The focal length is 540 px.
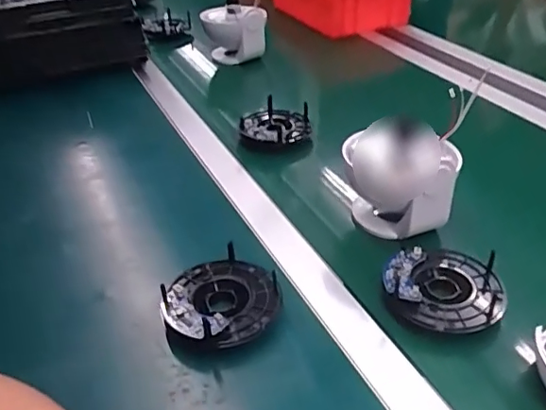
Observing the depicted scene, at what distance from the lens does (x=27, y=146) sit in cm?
84.7

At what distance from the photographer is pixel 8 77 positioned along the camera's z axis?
841 mm

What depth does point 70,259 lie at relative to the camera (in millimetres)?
612

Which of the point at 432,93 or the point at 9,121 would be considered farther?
the point at 432,93

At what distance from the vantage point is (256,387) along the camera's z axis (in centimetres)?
41.8

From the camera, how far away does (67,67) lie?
0.895 meters

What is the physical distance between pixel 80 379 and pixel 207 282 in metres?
0.131

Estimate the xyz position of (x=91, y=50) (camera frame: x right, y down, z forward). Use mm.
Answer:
(-300, -255, 898)

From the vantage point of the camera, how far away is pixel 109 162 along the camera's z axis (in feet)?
2.562

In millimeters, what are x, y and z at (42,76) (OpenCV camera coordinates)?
(-365, -204, 862)

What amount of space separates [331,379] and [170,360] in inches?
5.12

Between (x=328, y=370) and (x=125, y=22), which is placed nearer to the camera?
(x=328, y=370)

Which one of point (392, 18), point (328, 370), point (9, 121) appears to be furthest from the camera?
point (392, 18)

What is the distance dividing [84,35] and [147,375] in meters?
0.650

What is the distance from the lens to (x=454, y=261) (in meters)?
0.508

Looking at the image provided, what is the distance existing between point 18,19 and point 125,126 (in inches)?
9.43

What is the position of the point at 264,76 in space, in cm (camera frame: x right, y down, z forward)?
(-1.6, -23.2, 97.9)

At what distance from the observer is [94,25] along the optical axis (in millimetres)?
886

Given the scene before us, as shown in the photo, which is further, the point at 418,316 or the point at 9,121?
the point at 9,121

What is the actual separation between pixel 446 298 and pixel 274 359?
0.159 metres

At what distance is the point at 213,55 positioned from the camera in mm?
1005

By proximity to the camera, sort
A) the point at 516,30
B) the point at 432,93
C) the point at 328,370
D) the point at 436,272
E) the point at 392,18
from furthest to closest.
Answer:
1. the point at 516,30
2. the point at 392,18
3. the point at 432,93
4. the point at 436,272
5. the point at 328,370

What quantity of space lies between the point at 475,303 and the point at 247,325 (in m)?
0.193
